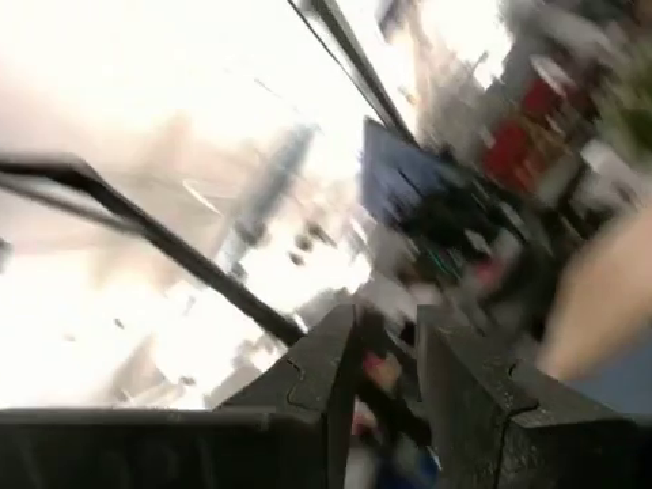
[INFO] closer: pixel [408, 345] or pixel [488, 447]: Pixel [488, 447].
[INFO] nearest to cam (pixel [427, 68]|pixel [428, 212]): Pixel [428, 212].
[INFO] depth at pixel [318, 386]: 66 mm.
